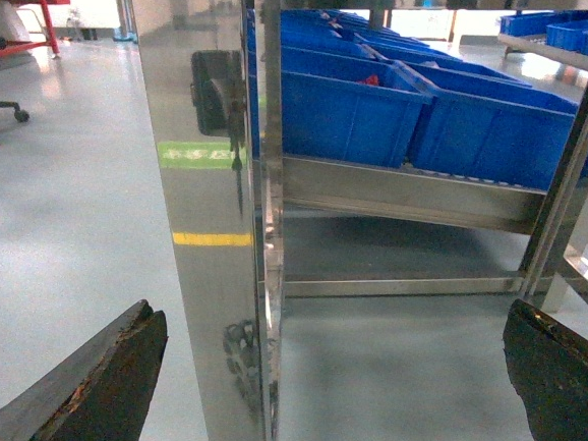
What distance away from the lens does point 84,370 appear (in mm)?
72

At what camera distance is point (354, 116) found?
2.661 ft

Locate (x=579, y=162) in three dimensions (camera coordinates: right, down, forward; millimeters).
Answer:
(525, -107, 746)

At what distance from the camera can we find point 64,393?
0.068 meters

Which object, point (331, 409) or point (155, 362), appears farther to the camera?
point (331, 409)

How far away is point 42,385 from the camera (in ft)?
0.229

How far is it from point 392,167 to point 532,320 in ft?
2.670

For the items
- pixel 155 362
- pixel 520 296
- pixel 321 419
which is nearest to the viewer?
pixel 155 362

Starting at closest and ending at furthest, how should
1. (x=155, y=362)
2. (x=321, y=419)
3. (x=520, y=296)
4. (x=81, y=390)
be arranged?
(x=81, y=390), (x=155, y=362), (x=321, y=419), (x=520, y=296)

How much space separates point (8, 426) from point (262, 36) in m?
0.660

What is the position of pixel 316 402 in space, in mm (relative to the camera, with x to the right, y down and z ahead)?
(40, 322, 715)

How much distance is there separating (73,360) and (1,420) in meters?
0.013

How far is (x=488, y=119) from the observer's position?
0.829 metres

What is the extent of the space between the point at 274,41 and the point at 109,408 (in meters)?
0.651

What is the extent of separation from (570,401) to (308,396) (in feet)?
2.313

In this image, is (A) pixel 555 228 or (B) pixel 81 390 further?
(A) pixel 555 228

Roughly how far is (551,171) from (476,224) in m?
0.207

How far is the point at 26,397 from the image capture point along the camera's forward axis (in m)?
0.068

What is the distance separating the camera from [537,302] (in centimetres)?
86.1

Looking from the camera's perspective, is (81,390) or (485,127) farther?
(485,127)

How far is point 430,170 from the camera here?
0.888 metres

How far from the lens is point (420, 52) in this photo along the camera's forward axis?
157.6 cm

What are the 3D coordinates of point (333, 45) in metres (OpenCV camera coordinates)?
(0.135, -0.611, 1.426)
